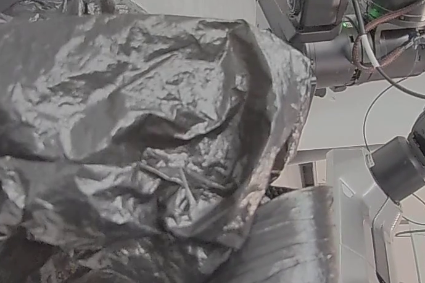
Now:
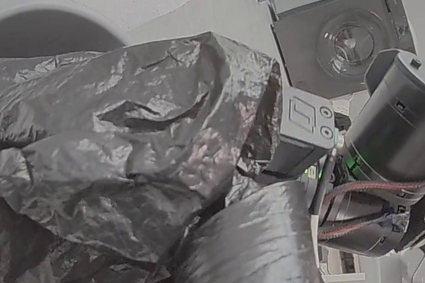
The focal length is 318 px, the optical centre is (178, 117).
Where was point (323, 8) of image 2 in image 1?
out of view
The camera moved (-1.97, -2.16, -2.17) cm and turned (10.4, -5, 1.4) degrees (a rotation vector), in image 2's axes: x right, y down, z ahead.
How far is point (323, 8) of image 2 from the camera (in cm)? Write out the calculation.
Same point in image 1: out of view, so can't triangulate
Depth by eye ≈ 184.0 cm
